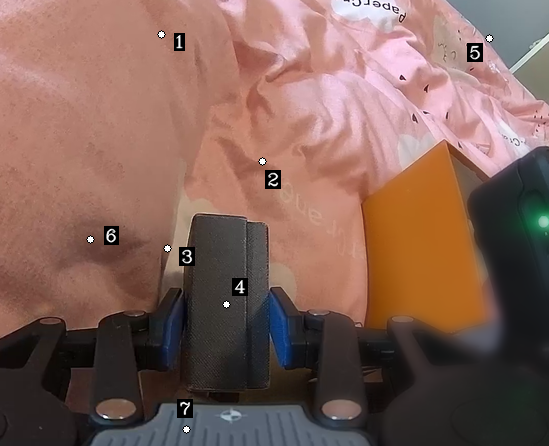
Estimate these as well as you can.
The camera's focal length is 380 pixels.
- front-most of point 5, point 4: point 4
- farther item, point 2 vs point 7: point 2
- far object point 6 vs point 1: point 1
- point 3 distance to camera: 18.6 cm
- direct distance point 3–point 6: 7.0 cm
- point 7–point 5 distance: 231.7 cm
